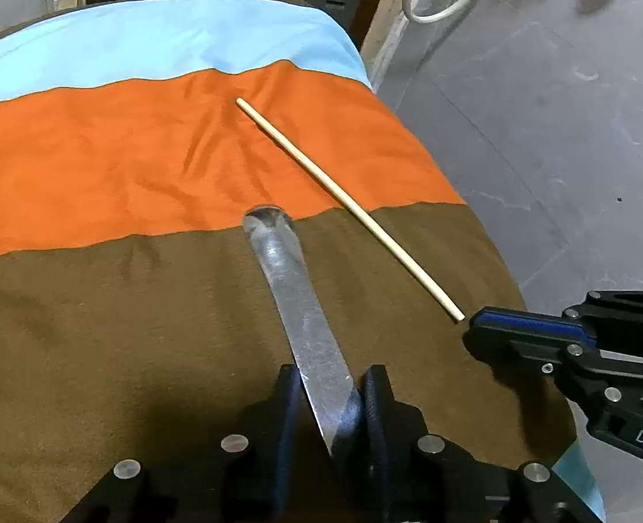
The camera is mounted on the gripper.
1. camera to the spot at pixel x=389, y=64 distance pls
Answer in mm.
814 millimetres
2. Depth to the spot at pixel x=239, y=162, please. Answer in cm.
17.6 centimetres
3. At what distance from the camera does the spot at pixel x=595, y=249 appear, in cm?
50.4 centimetres
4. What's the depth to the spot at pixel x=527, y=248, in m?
0.649 metres
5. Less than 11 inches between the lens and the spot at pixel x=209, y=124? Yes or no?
Yes
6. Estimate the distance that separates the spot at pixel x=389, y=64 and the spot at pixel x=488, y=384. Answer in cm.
89.1 centimetres
